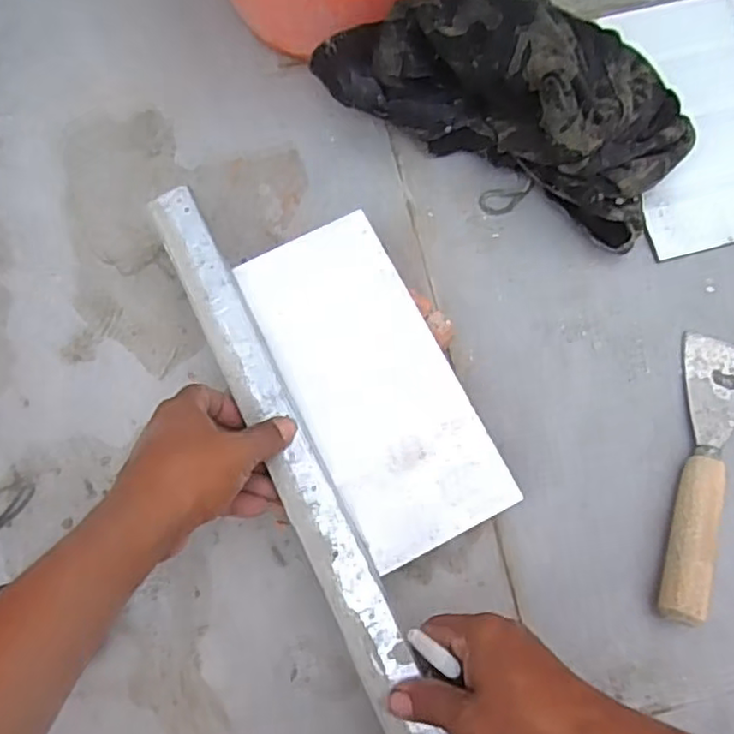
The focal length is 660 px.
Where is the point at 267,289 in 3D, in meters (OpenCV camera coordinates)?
(-0.074, -0.058, 0.496)

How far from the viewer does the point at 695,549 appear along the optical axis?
1.558ft

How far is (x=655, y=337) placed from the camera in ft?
1.798

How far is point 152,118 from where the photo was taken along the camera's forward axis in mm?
592

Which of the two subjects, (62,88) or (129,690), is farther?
(62,88)

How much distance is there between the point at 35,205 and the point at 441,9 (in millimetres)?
377

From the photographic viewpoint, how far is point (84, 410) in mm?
537

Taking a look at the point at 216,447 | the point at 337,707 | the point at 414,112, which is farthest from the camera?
the point at 414,112

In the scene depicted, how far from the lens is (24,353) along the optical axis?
0.546 meters

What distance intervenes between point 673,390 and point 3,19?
2.274 ft

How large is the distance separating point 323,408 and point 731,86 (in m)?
0.474

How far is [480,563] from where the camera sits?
1.662 feet

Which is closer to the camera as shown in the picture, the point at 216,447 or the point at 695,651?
the point at 216,447

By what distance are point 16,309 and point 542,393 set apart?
0.439 meters

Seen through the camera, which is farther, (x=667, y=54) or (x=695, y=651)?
(x=667, y=54)

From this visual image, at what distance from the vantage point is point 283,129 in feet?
1.959

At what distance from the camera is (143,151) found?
0.587m

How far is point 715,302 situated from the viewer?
55.7cm

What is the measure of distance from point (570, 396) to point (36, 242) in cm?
46.8

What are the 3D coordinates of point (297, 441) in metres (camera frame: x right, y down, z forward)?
(-0.047, 0.050, 0.451)

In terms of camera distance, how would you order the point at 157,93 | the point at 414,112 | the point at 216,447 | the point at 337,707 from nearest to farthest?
the point at 216,447 → the point at 337,707 → the point at 414,112 → the point at 157,93

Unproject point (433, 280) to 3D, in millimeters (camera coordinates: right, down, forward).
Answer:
(57, -74, 563)

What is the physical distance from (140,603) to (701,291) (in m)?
0.517
